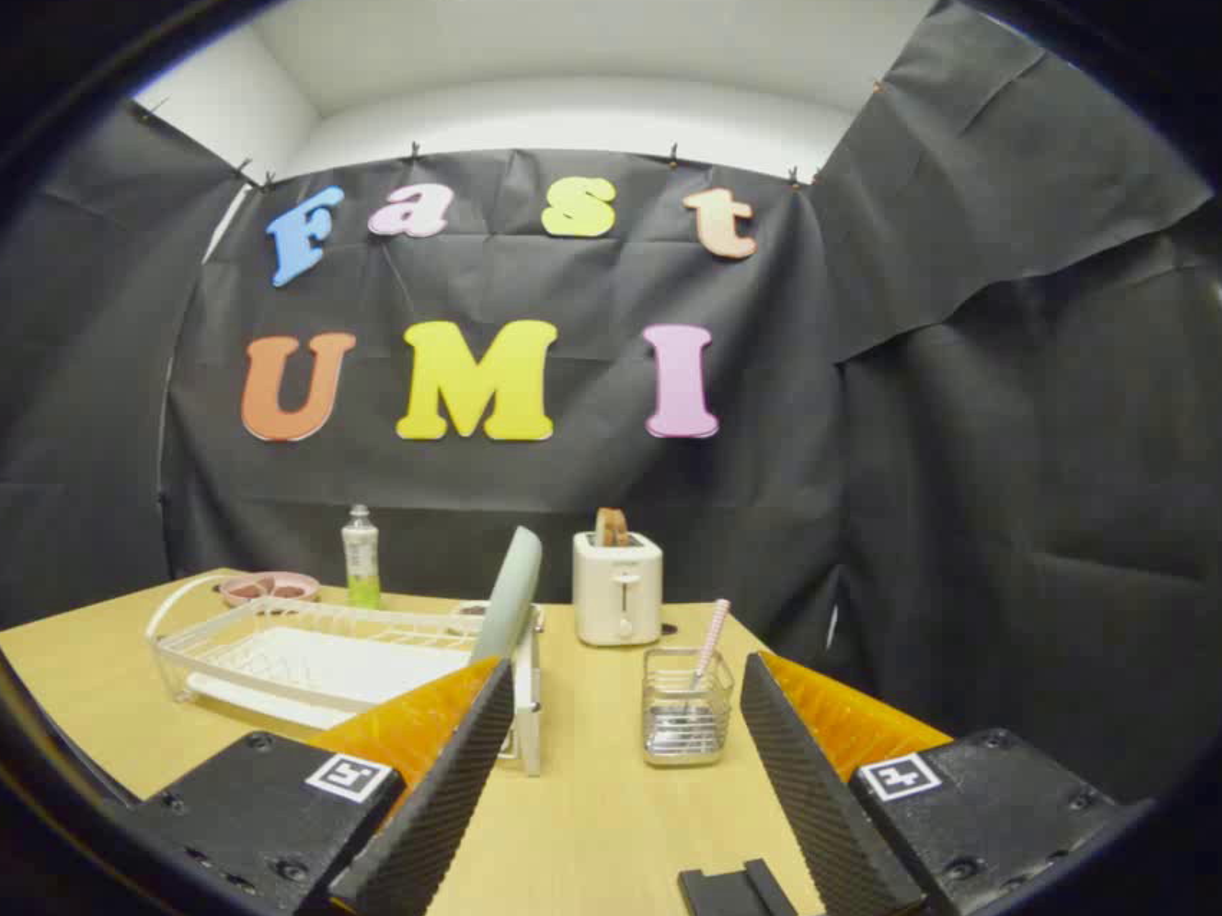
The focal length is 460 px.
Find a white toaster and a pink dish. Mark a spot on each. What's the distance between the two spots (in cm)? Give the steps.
White toaster: pixel (618, 587), depth ≈ 63.7 cm
Pink dish: pixel (267, 586), depth ≈ 66.2 cm
Difference in the image plane ≈ 68.9 cm
Depth difference = 66.2 - 63.7 = 2.5 cm
Distance = sqrt(difference in the image plane^2 + depth difference^2) = sqrt(68.9^2 + 2.5^2) = 68.9 cm
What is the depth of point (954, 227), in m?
0.548
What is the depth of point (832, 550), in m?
1.074
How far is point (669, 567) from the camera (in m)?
1.023
